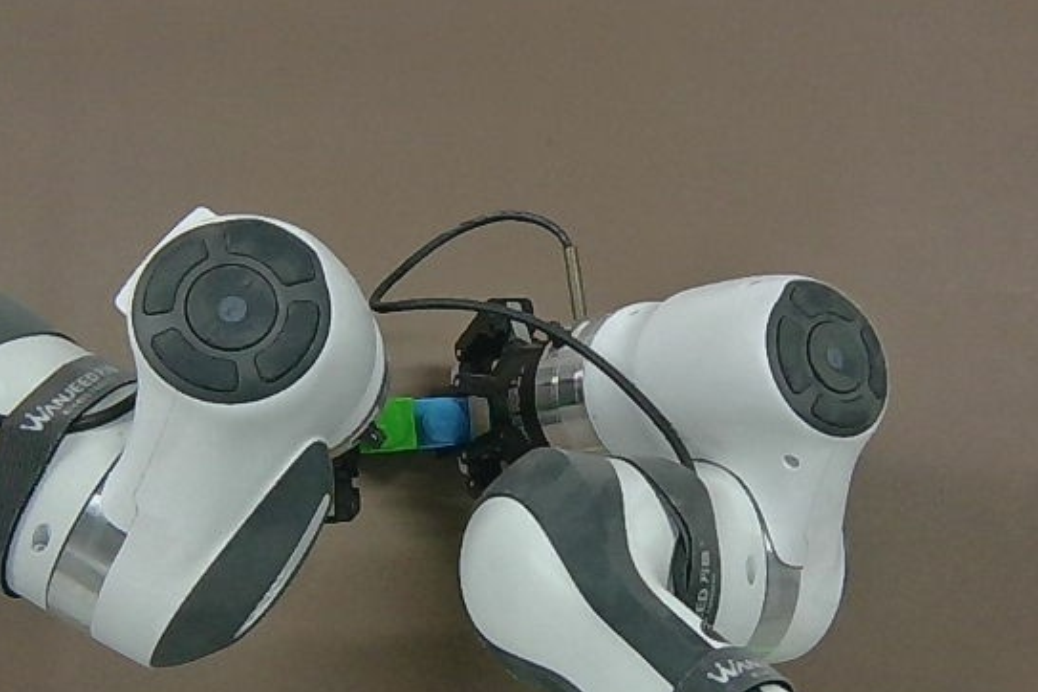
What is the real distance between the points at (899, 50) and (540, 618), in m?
0.549
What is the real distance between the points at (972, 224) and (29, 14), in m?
0.651
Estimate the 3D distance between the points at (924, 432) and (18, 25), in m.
0.665
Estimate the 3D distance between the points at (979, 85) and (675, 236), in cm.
23.1
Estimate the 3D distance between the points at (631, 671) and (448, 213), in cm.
46.4
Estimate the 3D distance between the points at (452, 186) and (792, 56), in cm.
24.6
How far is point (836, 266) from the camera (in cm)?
87.5
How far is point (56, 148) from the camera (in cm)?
88.2
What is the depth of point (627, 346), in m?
0.617
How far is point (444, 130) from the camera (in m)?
0.884
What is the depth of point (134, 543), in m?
0.478
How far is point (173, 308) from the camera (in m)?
0.457
